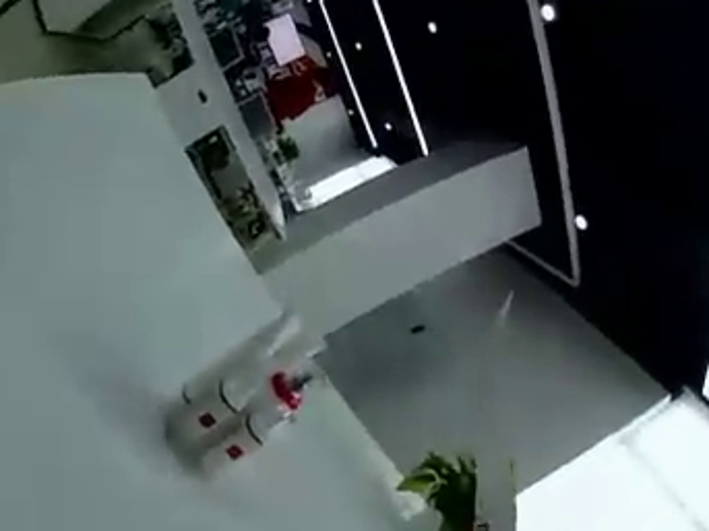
<question>Tell me how far into the scene the spot at pixel (439, 389) sits, measured from the camera. Reply in plain English.</question>
<answer>Roughly 303 cm from the viewpoint.</answer>
<question>What distance separates the spot at pixel (437, 405) from the camera? Reply in plain English.</question>
<answer>Close to 292 cm.</answer>
<question>Can you measure the spot at pixel (273, 34) to the spot at pixel (255, 368)? Reply in plain English.</question>
<answer>It comes to 490 cm.</answer>
<question>Which is nearer to us in this shot, the spot at pixel (342, 467) or the spot at pixel (255, 368)? Reply in plain English.</question>
<answer>The spot at pixel (255, 368), it seems.</answer>
<question>ok so the spot at pixel (273, 34) and the spot at pixel (526, 290), which one is further away from the camera in this shot
Reply in plain English.</question>
<answer>the spot at pixel (273, 34)</answer>
<question>How far does the spot at pixel (306, 158) lie from the point of view of this shot? Reply in plain English.</question>
<answer>About 622 cm.</answer>
